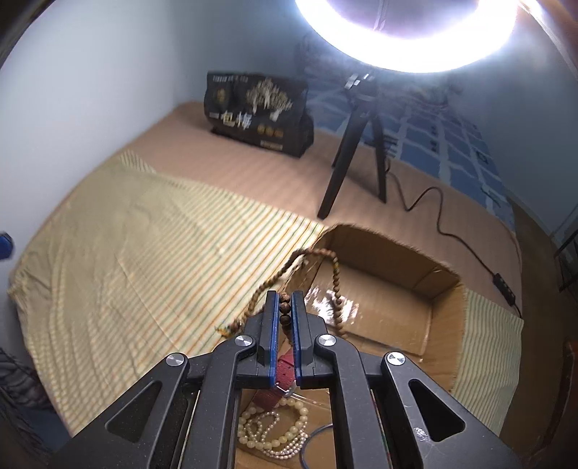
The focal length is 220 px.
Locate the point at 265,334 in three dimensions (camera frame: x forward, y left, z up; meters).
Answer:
(0.082, 0.008, -0.038)

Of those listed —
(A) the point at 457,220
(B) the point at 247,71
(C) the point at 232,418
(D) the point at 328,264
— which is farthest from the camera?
(B) the point at 247,71

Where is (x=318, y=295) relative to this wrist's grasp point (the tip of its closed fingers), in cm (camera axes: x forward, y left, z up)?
(10.4, -3.5, -2.4)

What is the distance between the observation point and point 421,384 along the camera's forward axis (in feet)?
0.163

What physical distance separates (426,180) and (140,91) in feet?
2.401

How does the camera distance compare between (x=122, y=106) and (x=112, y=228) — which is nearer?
(x=112, y=228)

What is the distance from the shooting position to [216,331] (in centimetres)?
21.3

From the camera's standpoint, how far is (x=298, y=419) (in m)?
0.156

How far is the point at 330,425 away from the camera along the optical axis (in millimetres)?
151

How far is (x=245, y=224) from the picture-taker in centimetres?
29.6

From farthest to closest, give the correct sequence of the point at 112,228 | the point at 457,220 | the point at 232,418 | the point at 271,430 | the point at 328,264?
the point at 457,220 > the point at 112,228 > the point at 328,264 > the point at 271,430 > the point at 232,418

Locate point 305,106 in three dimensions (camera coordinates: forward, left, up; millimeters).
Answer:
(317, -35, 218)

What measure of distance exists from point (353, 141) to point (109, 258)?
0.379 metres

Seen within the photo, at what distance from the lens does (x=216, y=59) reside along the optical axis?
0.529 metres

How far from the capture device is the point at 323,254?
0.199 meters

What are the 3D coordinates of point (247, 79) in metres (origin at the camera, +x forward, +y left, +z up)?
(0.322, 0.068, 0.291)

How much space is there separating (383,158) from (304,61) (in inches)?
35.91

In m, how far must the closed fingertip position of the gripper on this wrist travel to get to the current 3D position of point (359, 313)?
0.129

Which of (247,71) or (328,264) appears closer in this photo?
(328,264)

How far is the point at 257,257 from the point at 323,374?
209mm

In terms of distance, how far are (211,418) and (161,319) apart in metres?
0.218

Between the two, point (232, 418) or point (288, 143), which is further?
point (288, 143)

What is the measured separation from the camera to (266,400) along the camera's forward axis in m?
0.134

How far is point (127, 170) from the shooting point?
0.372 m

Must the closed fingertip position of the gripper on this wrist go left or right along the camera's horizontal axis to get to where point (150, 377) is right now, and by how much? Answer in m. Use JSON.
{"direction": "left", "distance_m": 0.044}

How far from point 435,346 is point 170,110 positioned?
79.0 centimetres

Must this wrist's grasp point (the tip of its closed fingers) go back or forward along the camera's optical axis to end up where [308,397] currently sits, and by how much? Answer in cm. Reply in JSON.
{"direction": "forward", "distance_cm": 4.3}
